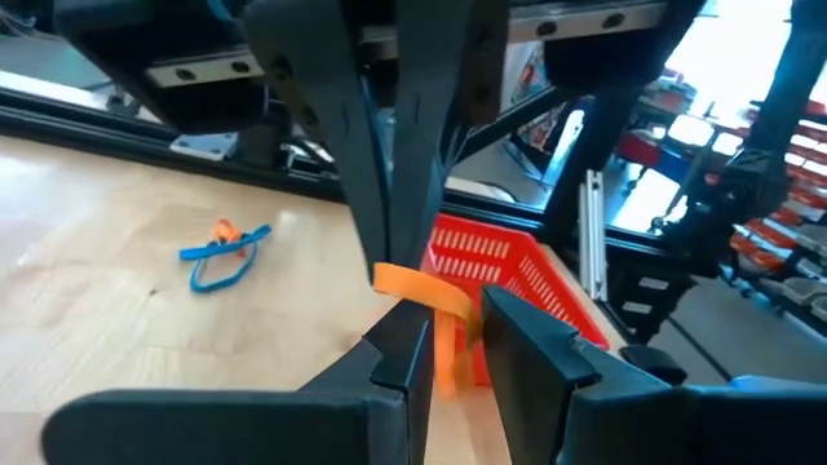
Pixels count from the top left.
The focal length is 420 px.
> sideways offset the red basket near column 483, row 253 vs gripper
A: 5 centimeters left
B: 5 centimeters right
B
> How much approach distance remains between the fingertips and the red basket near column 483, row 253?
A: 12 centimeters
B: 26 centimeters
B
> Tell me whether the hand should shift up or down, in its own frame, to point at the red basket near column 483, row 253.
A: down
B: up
A
